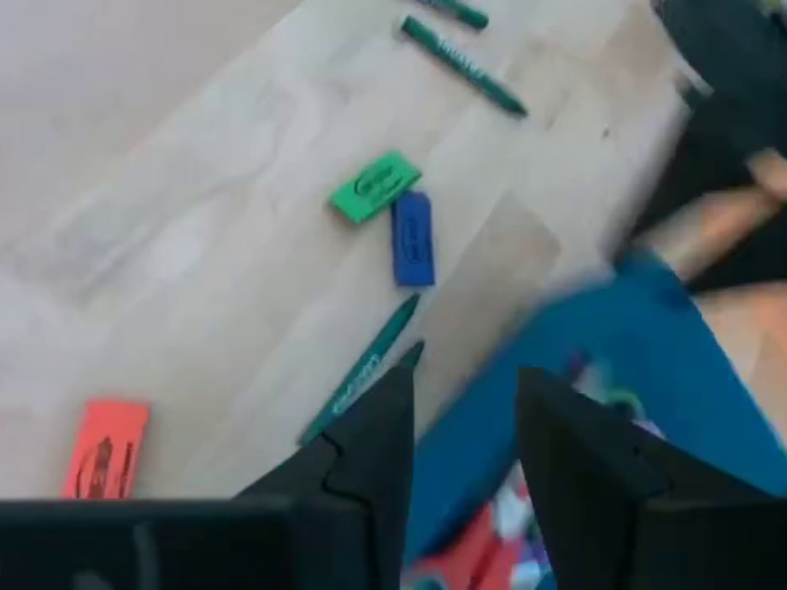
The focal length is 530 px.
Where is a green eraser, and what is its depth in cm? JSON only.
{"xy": [374, 186], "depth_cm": 25.3}
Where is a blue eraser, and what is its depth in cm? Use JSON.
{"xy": [412, 238], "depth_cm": 25.9}
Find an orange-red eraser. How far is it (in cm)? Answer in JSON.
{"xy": [105, 446], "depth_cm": 18.3}
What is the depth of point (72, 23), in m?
0.204
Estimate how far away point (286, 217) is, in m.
0.233
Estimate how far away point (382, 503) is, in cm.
6.7
